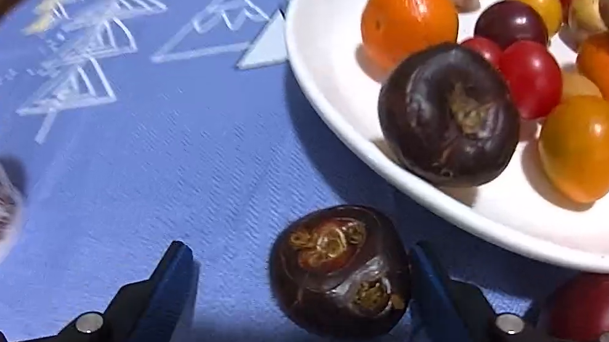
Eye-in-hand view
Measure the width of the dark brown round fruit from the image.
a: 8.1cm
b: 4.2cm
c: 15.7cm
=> b: 4.2cm
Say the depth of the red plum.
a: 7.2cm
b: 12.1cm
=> a: 7.2cm
